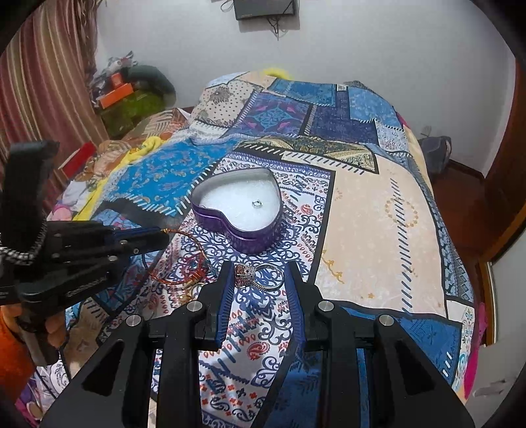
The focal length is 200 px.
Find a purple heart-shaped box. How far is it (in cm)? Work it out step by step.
Position in the image: (240, 204)
Opposite edges: (196, 219), (282, 206)
Size in the image = √((282 - 196)² + (219 - 206)²) = 87 px
True size ≈ 9.1 cm
Distance = focal length · true size / size in the image = 200 · 9.1 / 87 = 20.9 cm
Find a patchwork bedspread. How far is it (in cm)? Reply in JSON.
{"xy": [364, 229], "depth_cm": 21.1}
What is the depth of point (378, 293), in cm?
15.6
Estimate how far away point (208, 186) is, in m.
0.225
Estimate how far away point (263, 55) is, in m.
1.081
